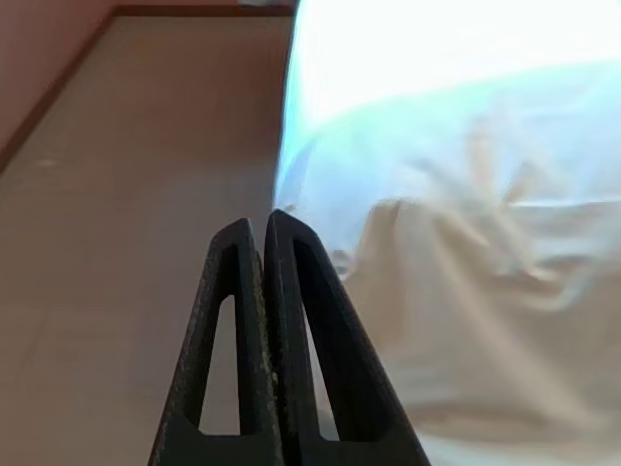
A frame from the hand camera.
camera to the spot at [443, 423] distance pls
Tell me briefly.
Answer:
It's about 0.533 meters away.
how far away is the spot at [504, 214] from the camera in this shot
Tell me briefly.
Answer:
Around 0.467 meters.
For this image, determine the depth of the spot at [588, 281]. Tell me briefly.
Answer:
Maybe 0.476 meters.
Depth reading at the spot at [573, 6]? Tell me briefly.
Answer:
The camera is 0.683 meters from the spot at [573, 6].
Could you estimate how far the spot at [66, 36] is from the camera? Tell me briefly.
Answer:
I'd estimate 1.943 meters.
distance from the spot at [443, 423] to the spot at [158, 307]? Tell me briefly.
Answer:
Just about 0.716 meters.
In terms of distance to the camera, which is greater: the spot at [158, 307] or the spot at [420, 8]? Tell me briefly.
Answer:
The spot at [158, 307] is farther.
